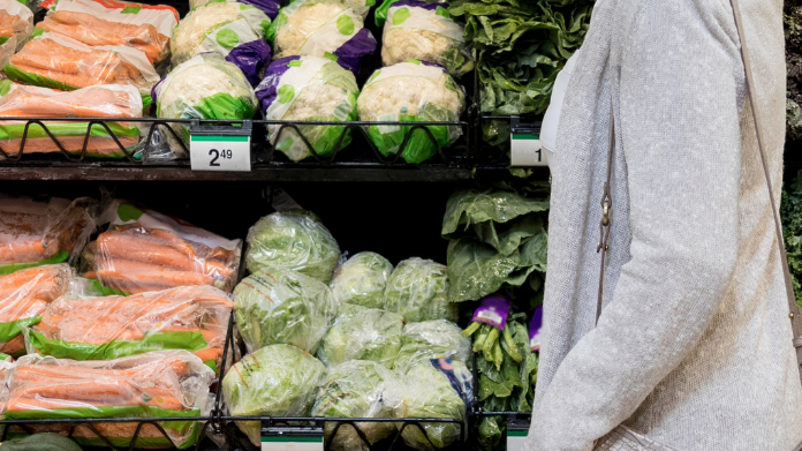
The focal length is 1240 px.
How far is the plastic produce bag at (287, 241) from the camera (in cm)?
273.4
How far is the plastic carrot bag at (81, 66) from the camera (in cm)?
259.2
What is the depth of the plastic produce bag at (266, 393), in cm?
239.6
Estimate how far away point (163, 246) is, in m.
2.742
